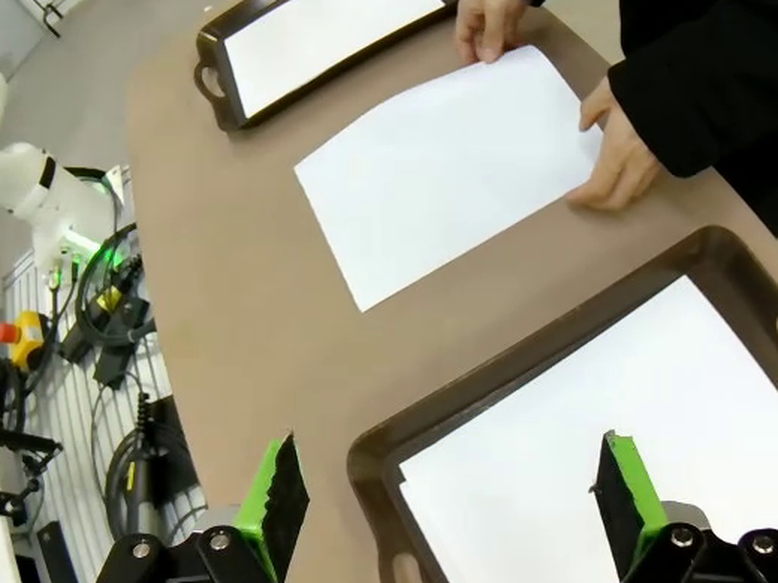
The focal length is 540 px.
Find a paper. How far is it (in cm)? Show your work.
Location: (469, 151)
Edge pixels: (325, 235), (572, 91)
Apparent span = sqrt((572 - 325)^2 + (235 - 91)^2) = 286 px
True span ≈ 30.7 cm
Distance from the camera = focal length * true span / apparent span = 540 * 30.7 / 286 = 58.0 cm
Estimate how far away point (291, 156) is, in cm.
61.1
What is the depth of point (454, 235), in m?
0.517
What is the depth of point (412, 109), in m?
0.592
